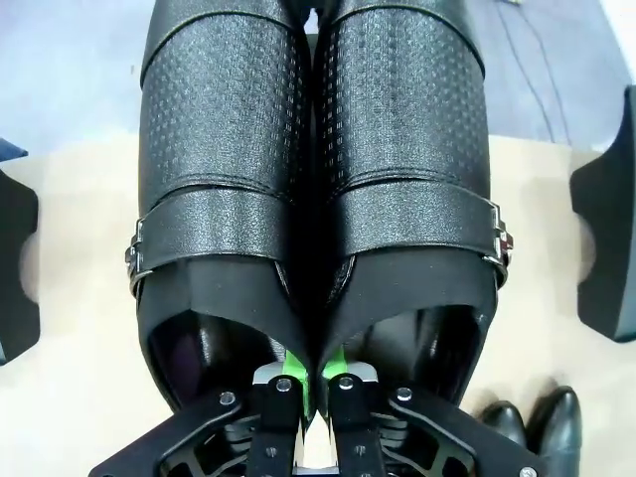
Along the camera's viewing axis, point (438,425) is 8.8 cm out.
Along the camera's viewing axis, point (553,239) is 32.7 cm out.
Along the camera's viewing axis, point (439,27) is 11.5 cm out.
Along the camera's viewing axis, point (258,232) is 11.1 cm out.
